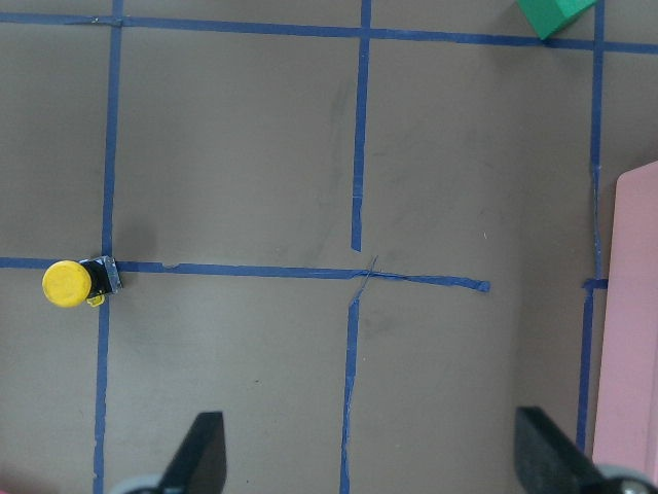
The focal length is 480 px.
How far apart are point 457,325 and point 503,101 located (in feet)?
0.743

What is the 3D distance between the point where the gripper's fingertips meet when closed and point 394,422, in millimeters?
340

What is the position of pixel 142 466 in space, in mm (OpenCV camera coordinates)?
(-185, 215, 470)

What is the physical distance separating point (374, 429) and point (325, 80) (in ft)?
1.140

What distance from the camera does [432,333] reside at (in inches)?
18.71

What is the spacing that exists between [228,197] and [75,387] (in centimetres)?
23.9

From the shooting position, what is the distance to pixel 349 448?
47.6 centimetres

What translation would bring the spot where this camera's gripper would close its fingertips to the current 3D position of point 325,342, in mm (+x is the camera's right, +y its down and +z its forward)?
(-17, 35, 312)

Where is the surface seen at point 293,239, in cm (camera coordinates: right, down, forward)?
(-3.6, -0.9, 46.9)

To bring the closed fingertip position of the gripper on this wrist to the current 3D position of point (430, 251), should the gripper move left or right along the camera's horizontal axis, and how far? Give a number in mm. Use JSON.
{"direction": "right", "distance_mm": 87}

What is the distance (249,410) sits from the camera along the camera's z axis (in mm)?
472

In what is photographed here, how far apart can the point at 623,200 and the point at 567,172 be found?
0.190 ft

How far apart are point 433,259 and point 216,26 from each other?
31.1 cm

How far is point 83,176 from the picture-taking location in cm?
46.1

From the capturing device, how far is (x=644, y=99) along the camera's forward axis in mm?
475

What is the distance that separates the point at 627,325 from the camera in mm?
438

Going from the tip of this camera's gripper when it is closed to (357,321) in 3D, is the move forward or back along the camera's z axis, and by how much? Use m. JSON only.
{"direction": "forward", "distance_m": 0.312}

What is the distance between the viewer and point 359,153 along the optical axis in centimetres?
46.9

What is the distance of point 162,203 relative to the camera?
0.464 meters

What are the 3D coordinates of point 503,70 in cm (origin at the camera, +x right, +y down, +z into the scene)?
(17.1, -17.6, 47.1)

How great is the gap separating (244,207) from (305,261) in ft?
0.264

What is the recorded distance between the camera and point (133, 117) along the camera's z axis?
461 millimetres
